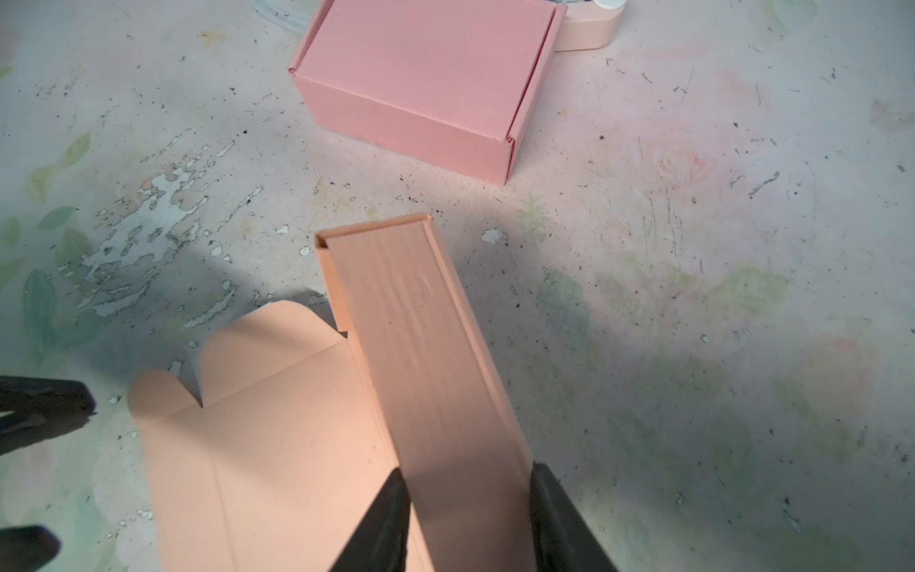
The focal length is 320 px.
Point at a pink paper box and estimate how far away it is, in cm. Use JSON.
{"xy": [421, 76], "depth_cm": 20.0}
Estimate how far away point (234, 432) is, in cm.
19.8
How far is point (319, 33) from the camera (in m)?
0.210
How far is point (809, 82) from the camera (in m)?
0.237
